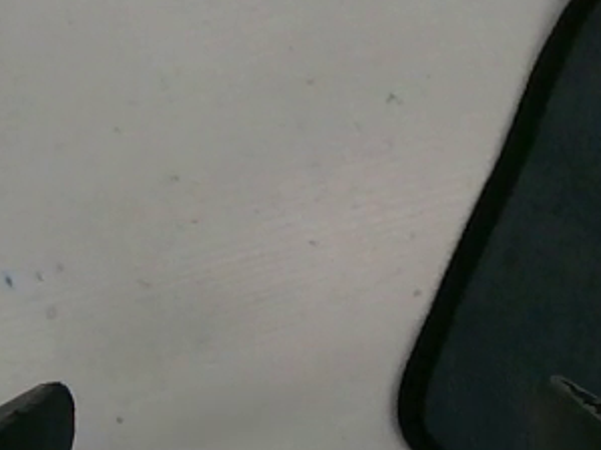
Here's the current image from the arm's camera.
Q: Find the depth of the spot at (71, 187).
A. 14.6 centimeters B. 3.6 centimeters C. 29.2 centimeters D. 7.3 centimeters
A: C
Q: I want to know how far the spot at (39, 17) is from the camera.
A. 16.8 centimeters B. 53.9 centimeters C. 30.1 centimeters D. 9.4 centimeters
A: C
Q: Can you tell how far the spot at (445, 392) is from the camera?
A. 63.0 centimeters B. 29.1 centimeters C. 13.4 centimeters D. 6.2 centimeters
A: B
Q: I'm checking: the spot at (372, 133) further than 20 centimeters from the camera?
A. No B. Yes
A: B
